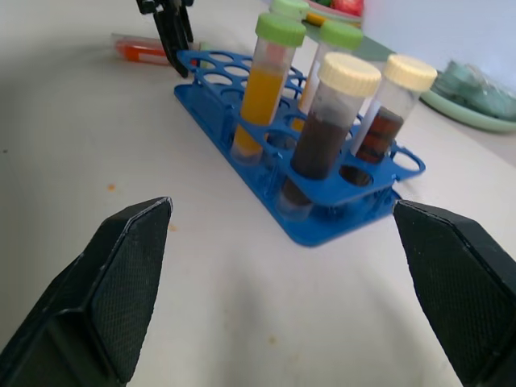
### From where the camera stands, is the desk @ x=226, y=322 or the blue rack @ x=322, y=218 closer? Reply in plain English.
In the comparison between the desk @ x=226, y=322 and the blue rack @ x=322, y=218, the closer to the camera is the desk.

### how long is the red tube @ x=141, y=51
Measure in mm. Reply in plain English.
The span of the red tube @ x=141, y=51 along its longest direction is 57 millimetres.

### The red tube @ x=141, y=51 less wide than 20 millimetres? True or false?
False.

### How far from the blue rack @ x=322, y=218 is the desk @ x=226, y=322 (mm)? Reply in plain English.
The direct distance between the desk @ x=226, y=322 and the blue rack @ x=322, y=218 works out to 117 millimetres.

